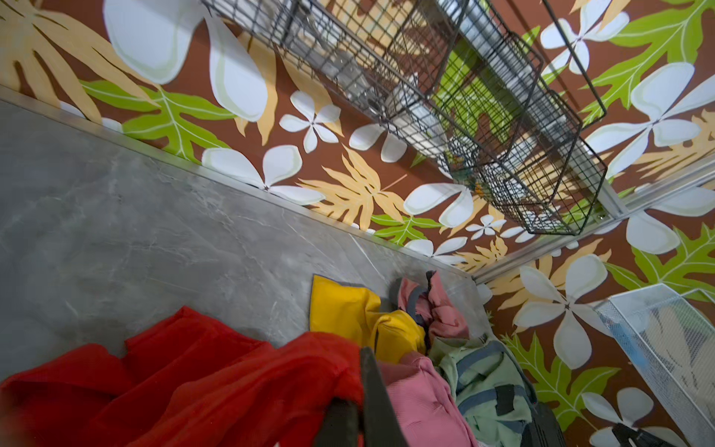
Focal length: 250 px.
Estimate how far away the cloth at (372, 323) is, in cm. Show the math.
True size ≈ 22.7 cm
Edge pixels: (311, 297), (425, 347)
Size in the image = √((425 − 311)² + (347 − 297)²) = 124 px
Distance = focal length × true size ÷ size in the image = 250 × 22.7 ÷ 124 = 45.8 cm
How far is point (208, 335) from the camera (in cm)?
28.5
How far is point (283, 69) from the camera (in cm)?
34.0
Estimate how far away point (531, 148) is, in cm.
46.1
